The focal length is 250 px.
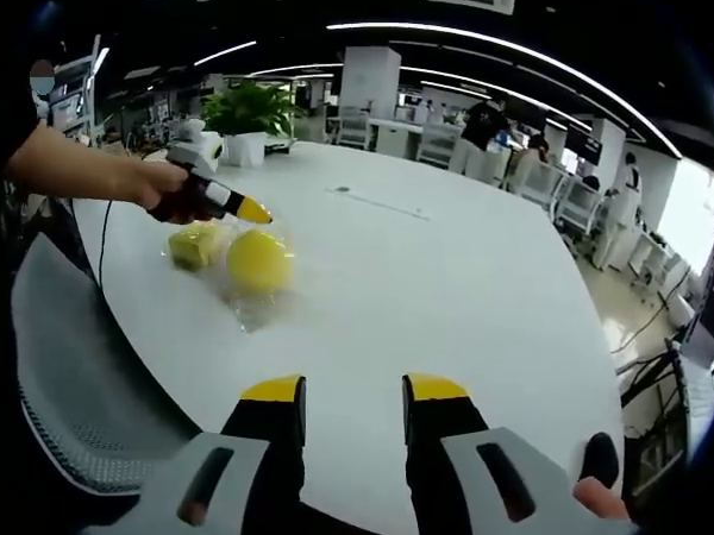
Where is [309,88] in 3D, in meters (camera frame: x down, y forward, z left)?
(-4.078, 4.601, 1.052)

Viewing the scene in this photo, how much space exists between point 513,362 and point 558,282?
0.973 feet

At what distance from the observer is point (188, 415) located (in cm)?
17.3

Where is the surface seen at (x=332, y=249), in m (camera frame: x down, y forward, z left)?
(-0.031, 0.425, 0.041)

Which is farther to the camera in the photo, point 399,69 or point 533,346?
point 399,69

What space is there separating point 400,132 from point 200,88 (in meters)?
4.864

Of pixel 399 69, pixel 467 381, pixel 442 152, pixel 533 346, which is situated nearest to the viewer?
pixel 467 381

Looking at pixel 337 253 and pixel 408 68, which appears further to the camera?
pixel 408 68

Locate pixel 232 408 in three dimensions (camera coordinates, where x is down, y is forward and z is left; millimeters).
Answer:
(136, 193, 119)

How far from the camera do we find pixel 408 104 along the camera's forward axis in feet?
16.070

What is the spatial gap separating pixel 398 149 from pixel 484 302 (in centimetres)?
306.4

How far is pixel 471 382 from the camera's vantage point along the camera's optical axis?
0.793 feet

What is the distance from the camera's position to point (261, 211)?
0.307m

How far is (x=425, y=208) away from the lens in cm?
61.8

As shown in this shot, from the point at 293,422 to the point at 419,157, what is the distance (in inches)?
133.52

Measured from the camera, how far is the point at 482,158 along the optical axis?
2491 millimetres

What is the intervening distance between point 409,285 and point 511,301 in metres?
0.179

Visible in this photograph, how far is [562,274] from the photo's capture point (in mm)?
446

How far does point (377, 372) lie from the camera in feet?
0.817

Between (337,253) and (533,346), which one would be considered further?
(337,253)

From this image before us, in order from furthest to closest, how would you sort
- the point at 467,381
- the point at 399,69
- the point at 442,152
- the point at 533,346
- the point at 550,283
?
1. the point at 399,69
2. the point at 442,152
3. the point at 550,283
4. the point at 533,346
5. the point at 467,381

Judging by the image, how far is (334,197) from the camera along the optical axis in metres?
0.610

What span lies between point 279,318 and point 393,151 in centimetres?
316.6
